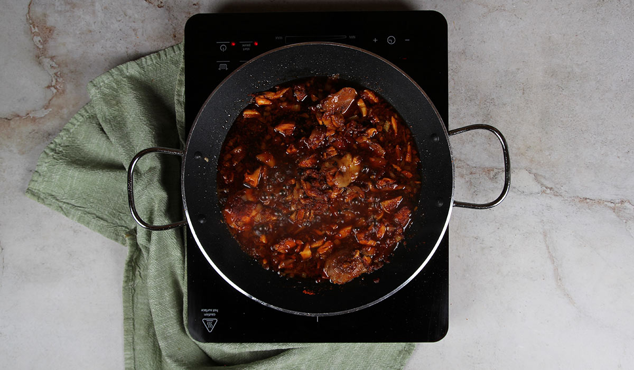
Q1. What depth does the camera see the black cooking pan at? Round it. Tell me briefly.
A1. Close to 60 cm.

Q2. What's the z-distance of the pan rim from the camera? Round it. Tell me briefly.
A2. About 59 cm.

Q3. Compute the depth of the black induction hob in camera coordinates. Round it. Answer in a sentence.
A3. It's roughly 61 cm from the lens.

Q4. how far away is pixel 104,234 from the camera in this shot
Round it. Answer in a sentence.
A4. I'd say 66 cm.

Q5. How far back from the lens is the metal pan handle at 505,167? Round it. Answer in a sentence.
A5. That's 58 cm.

